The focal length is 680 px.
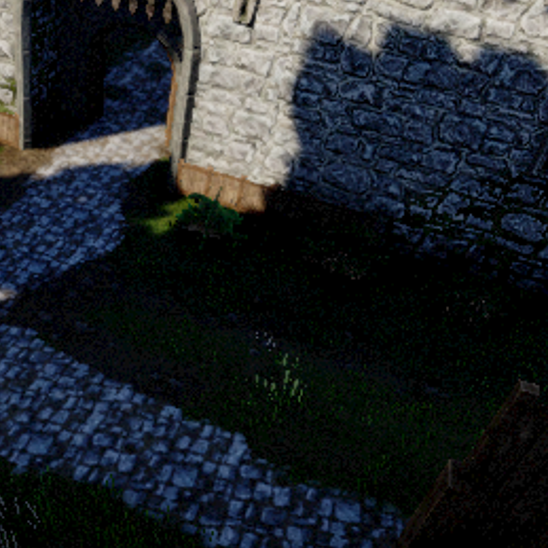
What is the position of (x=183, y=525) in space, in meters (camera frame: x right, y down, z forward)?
(-1.51, 4.12, 10.56)

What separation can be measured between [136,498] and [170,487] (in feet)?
2.03

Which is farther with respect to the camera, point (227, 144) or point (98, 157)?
point (98, 157)

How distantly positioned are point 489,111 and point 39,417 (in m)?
13.4

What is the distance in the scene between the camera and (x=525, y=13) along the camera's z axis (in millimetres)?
17137

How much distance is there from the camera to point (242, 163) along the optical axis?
20351 millimetres

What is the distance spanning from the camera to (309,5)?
17.8 meters

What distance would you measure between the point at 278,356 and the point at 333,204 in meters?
6.51

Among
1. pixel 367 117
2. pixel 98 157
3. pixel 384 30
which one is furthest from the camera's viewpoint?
pixel 98 157

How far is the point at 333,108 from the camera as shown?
19.1m

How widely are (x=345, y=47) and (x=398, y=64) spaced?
4.55 feet

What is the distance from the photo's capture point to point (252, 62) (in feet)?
61.4

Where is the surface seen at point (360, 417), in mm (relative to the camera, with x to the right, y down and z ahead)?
(1650, 2909, 13543)

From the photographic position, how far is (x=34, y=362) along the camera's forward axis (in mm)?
13789

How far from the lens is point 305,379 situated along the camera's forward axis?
14.6 m

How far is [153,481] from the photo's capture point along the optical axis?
11.3m

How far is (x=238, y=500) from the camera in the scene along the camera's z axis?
11130mm

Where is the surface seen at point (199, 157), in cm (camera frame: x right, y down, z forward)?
(-232, -336, 2048)

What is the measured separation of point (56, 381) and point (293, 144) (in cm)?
997

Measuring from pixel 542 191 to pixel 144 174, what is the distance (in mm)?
11401

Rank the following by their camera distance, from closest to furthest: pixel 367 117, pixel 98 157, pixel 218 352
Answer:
pixel 218 352
pixel 367 117
pixel 98 157

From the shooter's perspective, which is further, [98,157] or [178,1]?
[98,157]

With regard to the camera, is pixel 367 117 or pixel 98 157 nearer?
pixel 367 117
